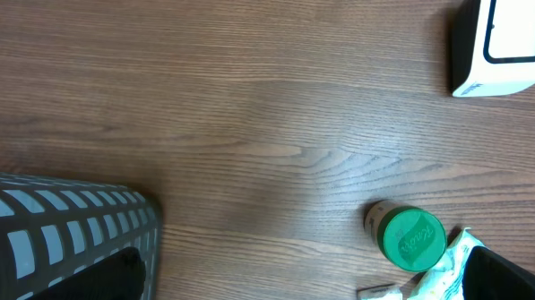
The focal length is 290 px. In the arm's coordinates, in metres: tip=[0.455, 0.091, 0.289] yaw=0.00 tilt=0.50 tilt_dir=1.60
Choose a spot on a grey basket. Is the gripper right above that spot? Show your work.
Grey basket: at (71, 220)
Spot straight below the gripper: (288, 196)
Gap right in the image ≈ -0.150 m
Gap up in the image ≈ -0.004 m
Image right, in the arm's axes = (cos(yaw), sin(yaw)) = (cos(0.00), sin(0.00)) = (1.000, 0.000)
Image up, in the arm's axes = (-sin(yaw), cos(yaw)) = (0.000, 1.000)
Move = gap right × image right + gap up × image up = -0.150 × (1.000, 0.000) + (-0.004) × (0.000, 1.000) = (-0.150, -0.004) m
New position = tip + move = (0.455, 0.091) + (-0.150, -0.004) = (0.305, 0.087) m
Distance to move = √((-0.150)² + (-0.004)²) = 0.150 m
Lined up (within 0.02 m)? 0.150 ≥ 0.02, so no
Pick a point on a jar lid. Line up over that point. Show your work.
Jar lid: at (413, 242)
Spot straight below the gripper: (288, 196)
Gap right in the image ≈ 0.129 m
Gap up in the image ≈ -0.039 m
Image right, in the arm's axes = (cos(yaw), sin(yaw)) = (cos(0.00), sin(0.00)) = (1.000, 0.000)
Image up, in the arm's axes = (-sin(yaw), cos(yaw)) = (0.000, 1.000)
Move = gap right × image right + gap up × image up = 0.129 × (1.000, 0.000) + (-0.039) × (0.000, 1.000) = (0.129, -0.039) m
New position = tip + move = (0.455, 0.091) + (0.129, -0.039) = (0.584, 0.052) m
Distance to move = √(0.129² + (-0.039)²) = 0.135 m
Lined up before the move (within 0.02 m)? 0.135 ≥ 0.02, so no
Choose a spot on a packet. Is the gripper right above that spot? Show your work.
Packet: at (381, 298)
Spot straight below the gripper: (288, 196)
Gap right in the image ≈ 0.115 m
Gap up in the image ≈ -0.121 m
Image right, in the arm's axes = (cos(yaw), sin(yaw)) = (cos(0.00), sin(0.00)) = (1.000, 0.000)
Image up, in the arm's axes = (-sin(yaw), cos(yaw)) = (0.000, 1.000)
Move = gap right × image right + gap up × image up = 0.115 × (1.000, 0.000) + (-0.121) × (0.000, 1.000) = (0.115, -0.121) m
New position = tip + move = (0.455, 0.091) + (0.115, -0.121) = (0.570, -0.030) m
Distance to move = √(0.115² + (-0.121)²) = 0.167 m
Lined up (within 0.02 m)? 0.167 ≥ 0.02, so no
